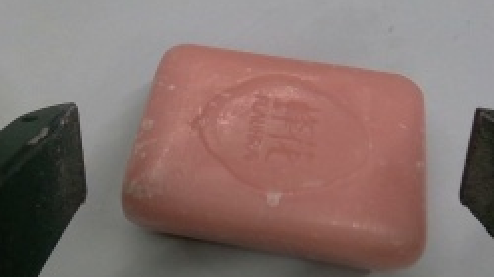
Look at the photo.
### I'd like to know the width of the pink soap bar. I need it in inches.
2.8 in

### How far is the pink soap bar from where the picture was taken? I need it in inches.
4.2 in

